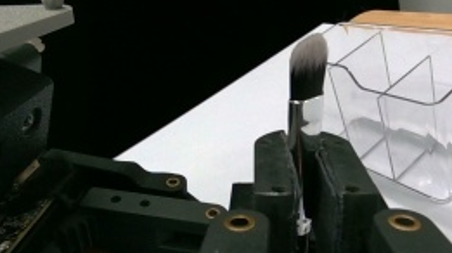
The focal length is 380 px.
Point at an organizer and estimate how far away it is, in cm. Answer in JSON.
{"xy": [407, 73], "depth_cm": 26.4}
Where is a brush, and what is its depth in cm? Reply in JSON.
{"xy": [300, 116], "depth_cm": 10.2}
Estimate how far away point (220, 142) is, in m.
0.428
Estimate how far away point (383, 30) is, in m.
0.291
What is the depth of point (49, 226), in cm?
11.5
